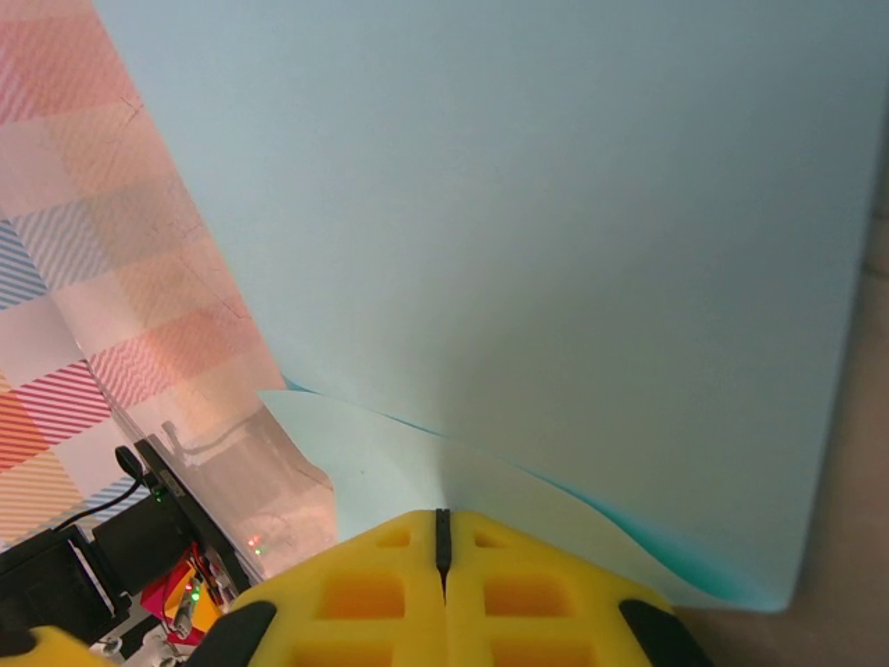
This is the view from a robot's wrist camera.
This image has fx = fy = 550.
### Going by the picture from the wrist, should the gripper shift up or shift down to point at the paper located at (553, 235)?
up

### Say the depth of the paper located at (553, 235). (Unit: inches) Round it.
2 inches

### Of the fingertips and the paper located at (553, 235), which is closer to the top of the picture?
the paper located at (553, 235)

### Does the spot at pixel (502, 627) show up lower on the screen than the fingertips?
yes

